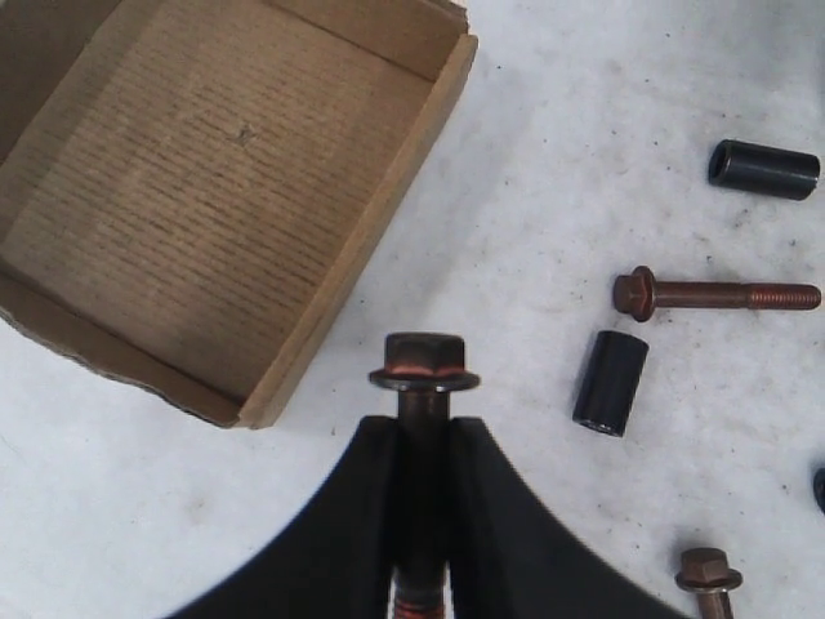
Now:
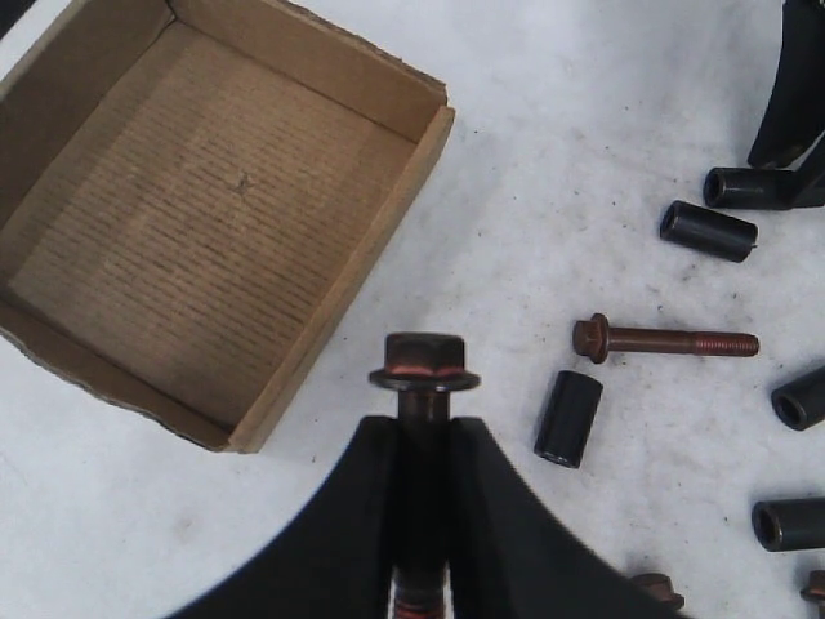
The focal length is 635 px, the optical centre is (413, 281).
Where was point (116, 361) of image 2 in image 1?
[115, 331]
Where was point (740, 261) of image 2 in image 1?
[800, 200]
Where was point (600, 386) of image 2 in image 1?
[645, 346]
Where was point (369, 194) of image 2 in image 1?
[383, 141]
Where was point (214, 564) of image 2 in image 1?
[230, 545]
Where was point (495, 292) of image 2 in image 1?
[525, 245]
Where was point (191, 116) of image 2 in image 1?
[184, 60]
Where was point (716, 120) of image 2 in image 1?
[769, 46]
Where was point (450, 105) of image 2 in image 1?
[472, 33]
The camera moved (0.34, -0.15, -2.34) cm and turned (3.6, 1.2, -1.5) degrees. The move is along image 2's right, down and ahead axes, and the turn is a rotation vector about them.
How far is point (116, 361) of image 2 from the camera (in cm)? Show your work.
Same point in image 1: (115, 331)
Lens distortion: small
Corrected for the turn = (115, 331) rotated by (-3.6, -1.2, 1.5) degrees = (95, 364)
Shift in x = 95 - 116 = -21 px
Pixels from centre = 95 - 413 = -318 px
Depth = (focal length * move right - pixels from centre * move ahead) / shift = (635 * 0.34 - (-318) * (-2.34)) / (-21) = (215.9 - 744.12) / (-21) = -528.22 / (-21) = 25.2 cm
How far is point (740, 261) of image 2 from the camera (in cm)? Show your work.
Same point in image 1: (800, 200)
Lens distortion: small
Corrected for the turn = (800, 200) rotated by (-3.6, -1.2, 1.5) degrees = (781, 251)
Shift in x = 781 - 740 = 41 px
Pixels from centre = 781 - 413 = 368 px
Depth = (focal length * move right - pixels from centre * move ahead) / shift = (635 * 0.34 - 368 * (-2.34)) / 41 = (215.9 - (-861.12)) / 41 = 1077.02 / 41 = 26.3 cm
